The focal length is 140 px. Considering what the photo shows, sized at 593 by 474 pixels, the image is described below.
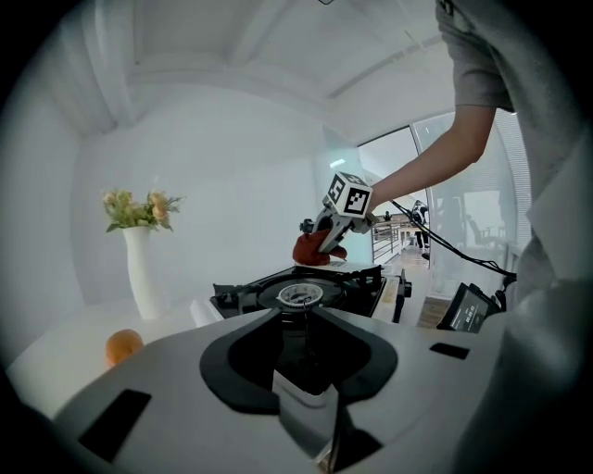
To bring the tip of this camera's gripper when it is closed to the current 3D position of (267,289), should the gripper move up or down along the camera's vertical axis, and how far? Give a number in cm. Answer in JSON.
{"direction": "down", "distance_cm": 3.3}

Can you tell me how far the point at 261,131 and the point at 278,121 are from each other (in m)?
0.281

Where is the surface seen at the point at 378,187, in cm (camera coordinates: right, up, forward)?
(19.4, 12.2, 29.6)

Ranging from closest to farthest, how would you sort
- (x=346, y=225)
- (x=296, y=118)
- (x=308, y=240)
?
(x=346, y=225) < (x=308, y=240) < (x=296, y=118)

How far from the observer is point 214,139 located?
0.882 m

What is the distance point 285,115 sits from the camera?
127.1 centimetres

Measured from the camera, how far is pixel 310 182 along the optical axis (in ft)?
4.762

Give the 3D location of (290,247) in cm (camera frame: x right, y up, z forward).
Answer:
(-6.1, -8.9, 130.5)

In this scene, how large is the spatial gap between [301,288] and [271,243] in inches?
39.77

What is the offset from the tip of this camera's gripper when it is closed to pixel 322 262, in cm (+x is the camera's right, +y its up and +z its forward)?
(5.9, -0.9, 24.5)

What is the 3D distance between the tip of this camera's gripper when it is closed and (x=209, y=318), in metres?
0.138

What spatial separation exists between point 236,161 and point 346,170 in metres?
1.495

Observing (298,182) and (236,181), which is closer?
(236,181)

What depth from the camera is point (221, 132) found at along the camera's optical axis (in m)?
0.911

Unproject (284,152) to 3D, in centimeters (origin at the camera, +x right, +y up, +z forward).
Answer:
(-12.0, 86.0, 126.4)

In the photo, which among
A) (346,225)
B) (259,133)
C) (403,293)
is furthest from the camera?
(259,133)

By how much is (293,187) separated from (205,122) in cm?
97.5

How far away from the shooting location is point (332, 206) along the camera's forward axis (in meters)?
0.321

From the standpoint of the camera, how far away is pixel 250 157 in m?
1.070

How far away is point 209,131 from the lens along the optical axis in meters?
0.851

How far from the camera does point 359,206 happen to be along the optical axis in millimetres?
271

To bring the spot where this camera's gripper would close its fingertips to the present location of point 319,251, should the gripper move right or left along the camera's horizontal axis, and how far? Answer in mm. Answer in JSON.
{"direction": "right", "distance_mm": 49}

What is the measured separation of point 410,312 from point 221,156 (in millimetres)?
1338

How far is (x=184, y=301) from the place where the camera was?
35.6 centimetres

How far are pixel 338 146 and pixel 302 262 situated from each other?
6.718ft

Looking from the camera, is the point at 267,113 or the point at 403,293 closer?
the point at 403,293

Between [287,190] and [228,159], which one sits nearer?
[228,159]
